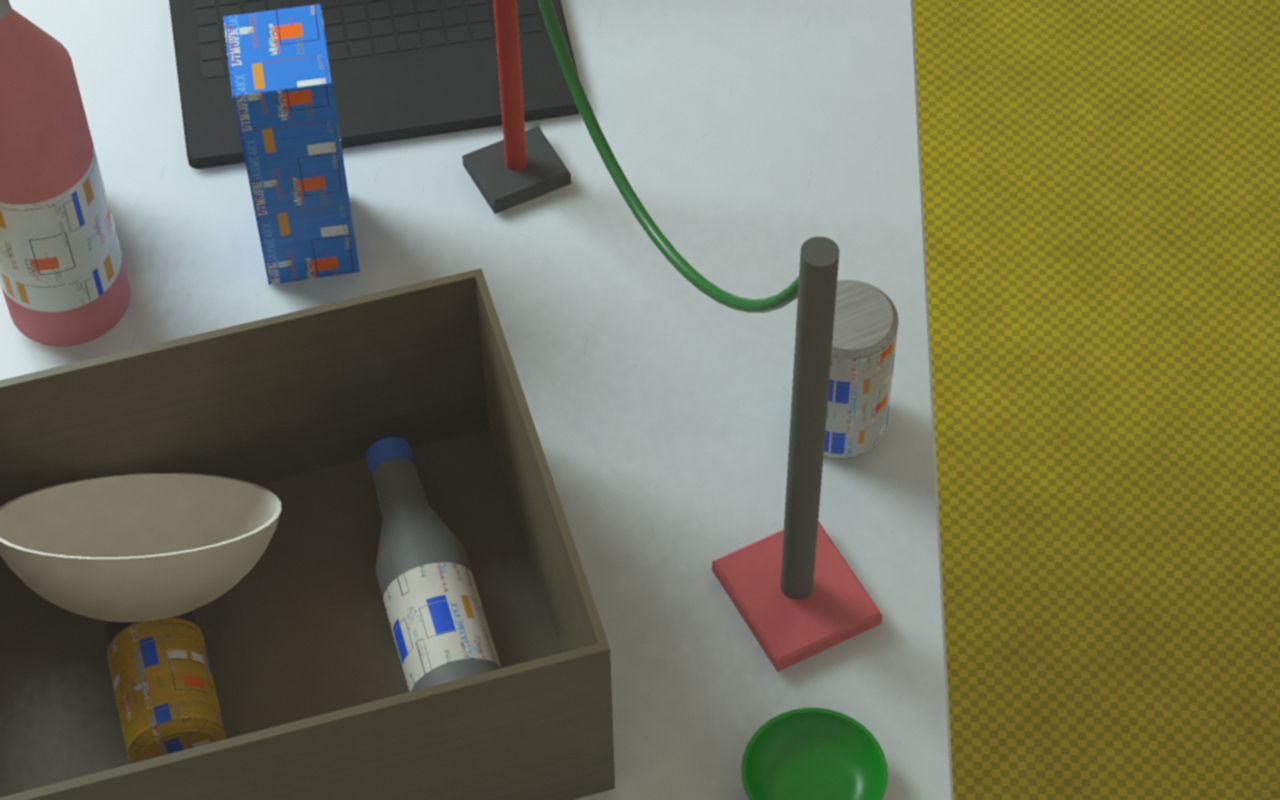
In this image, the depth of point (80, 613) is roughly 166 centimeters.
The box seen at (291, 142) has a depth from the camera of 183 centimeters.
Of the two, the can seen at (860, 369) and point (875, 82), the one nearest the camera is the can seen at (860, 369).
